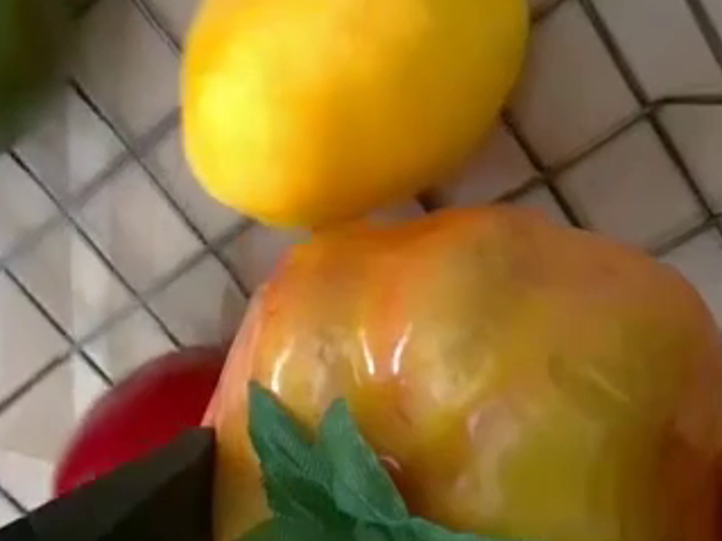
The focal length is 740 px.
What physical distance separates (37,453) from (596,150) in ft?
0.641

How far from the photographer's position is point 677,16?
0.153 metres

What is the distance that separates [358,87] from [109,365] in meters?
0.135

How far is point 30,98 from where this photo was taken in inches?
6.20

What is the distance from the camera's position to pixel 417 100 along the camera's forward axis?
12.5cm

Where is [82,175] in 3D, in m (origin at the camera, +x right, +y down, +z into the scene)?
(-0.073, -0.024, 0.200)

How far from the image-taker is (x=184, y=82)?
13.4 cm

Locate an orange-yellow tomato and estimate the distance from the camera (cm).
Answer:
(471, 419), 8.2 cm

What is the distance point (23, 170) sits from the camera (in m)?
0.204

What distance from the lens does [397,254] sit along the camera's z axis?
0.306ft

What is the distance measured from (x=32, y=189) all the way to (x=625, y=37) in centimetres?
15.5

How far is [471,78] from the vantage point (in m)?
0.126

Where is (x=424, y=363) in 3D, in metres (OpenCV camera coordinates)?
(0.007, 0.011, 0.084)

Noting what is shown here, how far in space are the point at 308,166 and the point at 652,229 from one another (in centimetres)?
8.6

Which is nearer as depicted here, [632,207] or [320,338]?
[320,338]

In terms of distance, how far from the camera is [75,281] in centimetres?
21.3

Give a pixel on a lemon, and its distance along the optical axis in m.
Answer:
[347,55], 0.121 m

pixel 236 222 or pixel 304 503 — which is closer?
pixel 304 503

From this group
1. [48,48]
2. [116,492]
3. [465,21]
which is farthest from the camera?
[48,48]
